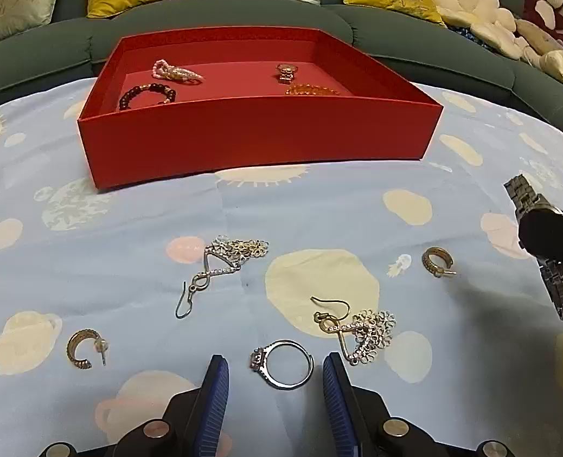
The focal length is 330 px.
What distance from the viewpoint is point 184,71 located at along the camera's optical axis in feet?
1.05

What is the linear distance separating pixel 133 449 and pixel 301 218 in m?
0.14

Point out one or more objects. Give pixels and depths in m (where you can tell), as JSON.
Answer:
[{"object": "planet-print cloth", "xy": [5, 200], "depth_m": 0.180}, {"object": "small clear stopper", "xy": [101, 346]}, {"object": "crystal drop earring", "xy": [222, 265], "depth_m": 0.156}, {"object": "silver ring", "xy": [284, 364]}]

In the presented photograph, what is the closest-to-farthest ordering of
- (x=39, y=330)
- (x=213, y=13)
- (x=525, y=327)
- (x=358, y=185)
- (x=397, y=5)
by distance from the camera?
(x=39, y=330) → (x=525, y=327) → (x=358, y=185) → (x=213, y=13) → (x=397, y=5)

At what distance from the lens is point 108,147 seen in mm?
168

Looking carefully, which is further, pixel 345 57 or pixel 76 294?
pixel 345 57

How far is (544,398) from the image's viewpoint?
0.12 m

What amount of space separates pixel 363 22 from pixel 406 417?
105.9cm

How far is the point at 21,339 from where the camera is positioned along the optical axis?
0.11 m

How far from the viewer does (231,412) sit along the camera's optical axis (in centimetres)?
10.8

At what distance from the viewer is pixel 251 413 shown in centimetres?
10.8

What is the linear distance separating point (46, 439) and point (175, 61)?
0.39 m

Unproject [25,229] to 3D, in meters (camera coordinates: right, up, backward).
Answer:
(-0.155, 0.007, -0.163)

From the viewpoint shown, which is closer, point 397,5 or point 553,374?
point 553,374

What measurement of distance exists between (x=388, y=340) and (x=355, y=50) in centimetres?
29.5

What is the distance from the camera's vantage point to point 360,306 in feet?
0.49

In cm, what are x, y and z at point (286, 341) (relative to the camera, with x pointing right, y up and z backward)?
(0.2, -4.6, -13.2)

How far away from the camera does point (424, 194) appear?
0.22m
